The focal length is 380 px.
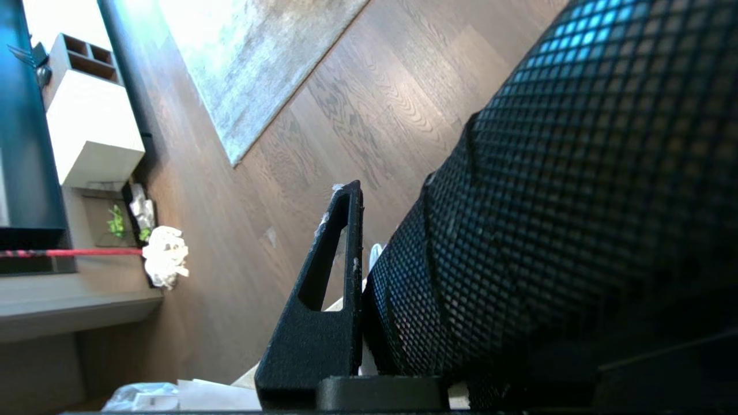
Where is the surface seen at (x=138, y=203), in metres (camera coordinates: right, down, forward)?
(-1.555, -0.045, 2.488)

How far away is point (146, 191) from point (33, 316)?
1.017 metres

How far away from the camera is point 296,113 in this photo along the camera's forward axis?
174.7cm

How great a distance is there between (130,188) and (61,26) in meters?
1.212

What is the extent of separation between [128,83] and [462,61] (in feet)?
8.522

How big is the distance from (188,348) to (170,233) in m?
0.704

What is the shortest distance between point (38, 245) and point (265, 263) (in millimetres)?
1329

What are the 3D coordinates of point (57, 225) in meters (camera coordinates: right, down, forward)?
(-1.788, 0.089, 2.112)

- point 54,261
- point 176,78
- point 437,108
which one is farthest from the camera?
point 176,78

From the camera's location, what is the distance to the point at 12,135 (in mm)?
2265

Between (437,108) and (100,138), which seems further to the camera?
(100,138)

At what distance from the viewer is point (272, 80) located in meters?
1.846

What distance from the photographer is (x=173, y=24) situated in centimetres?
239.2

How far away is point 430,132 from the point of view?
4.431ft

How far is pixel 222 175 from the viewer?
206.0 cm

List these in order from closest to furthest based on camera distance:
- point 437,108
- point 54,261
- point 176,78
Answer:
point 437,108 → point 54,261 → point 176,78

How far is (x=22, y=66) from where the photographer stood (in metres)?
2.630

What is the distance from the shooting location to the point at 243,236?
1.940m

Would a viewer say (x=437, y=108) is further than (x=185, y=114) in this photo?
No

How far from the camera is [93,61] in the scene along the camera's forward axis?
8.288 feet

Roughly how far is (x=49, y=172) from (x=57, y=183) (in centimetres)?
9.4

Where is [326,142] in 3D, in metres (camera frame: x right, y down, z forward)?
(-0.186, -0.300, 1.636)
